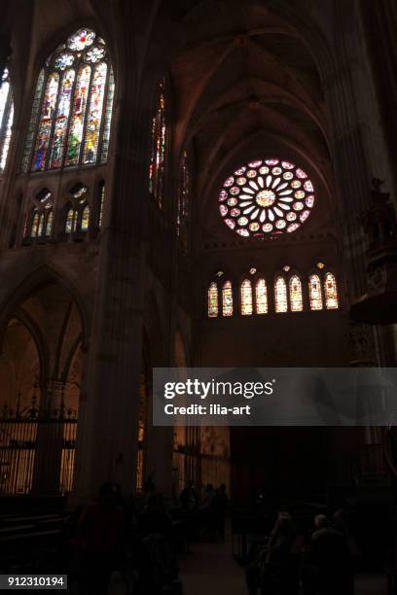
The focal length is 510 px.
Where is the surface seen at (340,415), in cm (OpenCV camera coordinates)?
(566, 473, 2053)

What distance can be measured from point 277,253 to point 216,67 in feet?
27.4

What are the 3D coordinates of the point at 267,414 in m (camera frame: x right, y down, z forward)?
(2.86, 4.89, 21.42)

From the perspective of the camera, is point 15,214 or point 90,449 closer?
point 90,449

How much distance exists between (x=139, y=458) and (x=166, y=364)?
4176mm

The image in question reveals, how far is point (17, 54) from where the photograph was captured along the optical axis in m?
19.6

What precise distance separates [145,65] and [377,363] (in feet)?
41.4

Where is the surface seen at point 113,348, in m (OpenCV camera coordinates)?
(-2.27, 1.36, 13.66)

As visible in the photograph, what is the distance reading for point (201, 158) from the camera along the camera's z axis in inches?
990

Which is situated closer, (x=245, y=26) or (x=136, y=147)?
(x=136, y=147)

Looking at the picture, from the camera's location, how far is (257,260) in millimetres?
23750

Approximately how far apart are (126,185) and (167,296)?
5.18 m

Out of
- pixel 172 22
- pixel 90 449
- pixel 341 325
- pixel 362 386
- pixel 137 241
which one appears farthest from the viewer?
pixel 341 325

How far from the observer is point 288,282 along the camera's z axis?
23141mm

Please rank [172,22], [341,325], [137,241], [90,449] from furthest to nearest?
[341,325]
[172,22]
[137,241]
[90,449]

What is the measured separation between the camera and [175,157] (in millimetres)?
20938

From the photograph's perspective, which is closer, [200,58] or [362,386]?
[362,386]

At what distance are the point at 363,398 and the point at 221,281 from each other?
49.8 ft

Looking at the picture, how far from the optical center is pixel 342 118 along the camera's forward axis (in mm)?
14023

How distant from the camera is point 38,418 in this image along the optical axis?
1645cm

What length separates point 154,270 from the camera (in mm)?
18156

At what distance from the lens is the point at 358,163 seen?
13.3m

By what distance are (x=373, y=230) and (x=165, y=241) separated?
46.3ft
